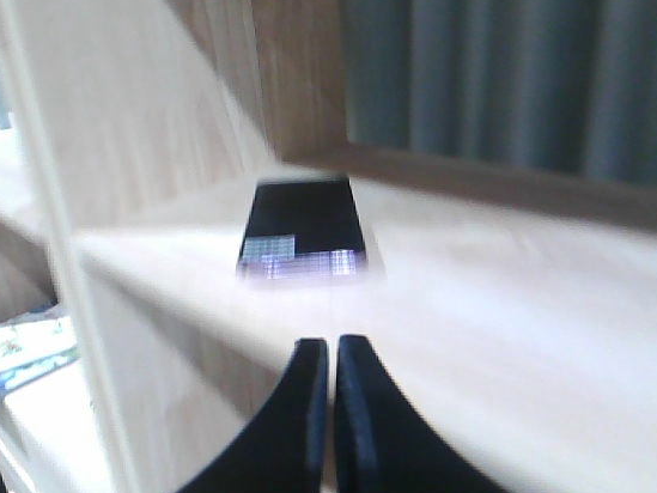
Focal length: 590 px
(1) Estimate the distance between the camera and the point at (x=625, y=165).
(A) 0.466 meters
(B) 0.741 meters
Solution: (A)
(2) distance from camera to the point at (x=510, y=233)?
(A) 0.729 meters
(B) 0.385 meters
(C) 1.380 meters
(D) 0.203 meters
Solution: (B)
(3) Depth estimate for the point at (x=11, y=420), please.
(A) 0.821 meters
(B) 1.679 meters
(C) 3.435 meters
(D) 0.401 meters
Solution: (A)
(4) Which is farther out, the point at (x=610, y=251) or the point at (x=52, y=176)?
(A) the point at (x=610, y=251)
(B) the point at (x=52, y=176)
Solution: (B)
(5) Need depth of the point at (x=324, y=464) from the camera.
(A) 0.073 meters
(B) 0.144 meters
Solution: (A)
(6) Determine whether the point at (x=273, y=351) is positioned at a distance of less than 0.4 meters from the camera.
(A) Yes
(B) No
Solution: (A)
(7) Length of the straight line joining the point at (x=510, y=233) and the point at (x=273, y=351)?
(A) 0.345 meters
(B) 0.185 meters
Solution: (B)
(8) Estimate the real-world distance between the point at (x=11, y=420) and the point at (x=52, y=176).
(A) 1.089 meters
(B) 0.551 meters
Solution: (B)
